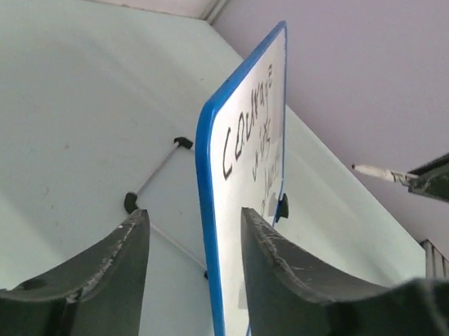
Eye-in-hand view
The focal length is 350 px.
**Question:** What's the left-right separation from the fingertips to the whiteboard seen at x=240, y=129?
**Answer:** Right by 26 mm

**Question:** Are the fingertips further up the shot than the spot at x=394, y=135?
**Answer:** No

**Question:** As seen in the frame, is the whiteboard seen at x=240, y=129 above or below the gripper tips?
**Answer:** Above

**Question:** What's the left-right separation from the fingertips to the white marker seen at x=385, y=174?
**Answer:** Right by 177 mm

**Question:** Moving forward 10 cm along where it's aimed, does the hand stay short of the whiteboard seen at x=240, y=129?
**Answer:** No

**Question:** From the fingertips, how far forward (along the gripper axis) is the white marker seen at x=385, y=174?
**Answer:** 128 mm

